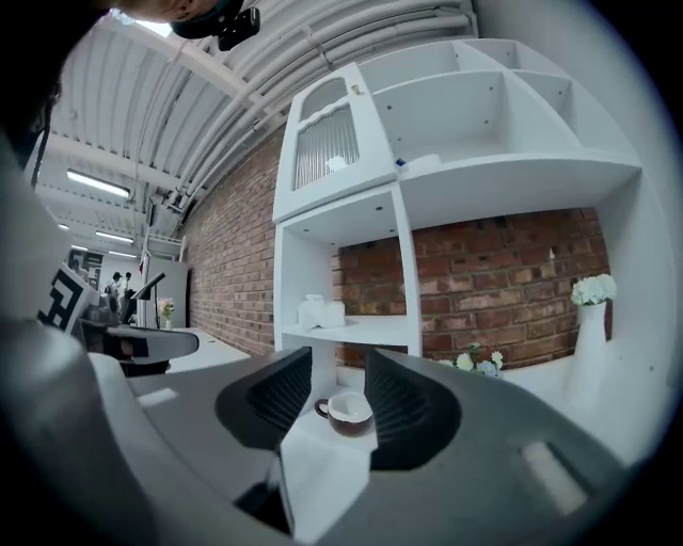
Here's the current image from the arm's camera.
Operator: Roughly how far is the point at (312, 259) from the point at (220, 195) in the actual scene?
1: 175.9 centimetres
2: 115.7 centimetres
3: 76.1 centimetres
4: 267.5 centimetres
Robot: 1: 175.9 centimetres
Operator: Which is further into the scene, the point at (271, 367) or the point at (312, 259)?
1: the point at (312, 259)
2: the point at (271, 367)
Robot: 1: the point at (312, 259)
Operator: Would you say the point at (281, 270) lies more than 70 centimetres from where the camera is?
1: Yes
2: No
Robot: 2: No
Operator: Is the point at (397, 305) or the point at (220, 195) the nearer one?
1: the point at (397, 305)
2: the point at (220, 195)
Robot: 1: the point at (397, 305)
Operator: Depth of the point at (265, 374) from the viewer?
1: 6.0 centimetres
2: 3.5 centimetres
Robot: 1: 6.0 centimetres
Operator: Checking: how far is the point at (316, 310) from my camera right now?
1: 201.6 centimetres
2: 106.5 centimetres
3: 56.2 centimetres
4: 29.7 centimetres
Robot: 4: 29.7 centimetres
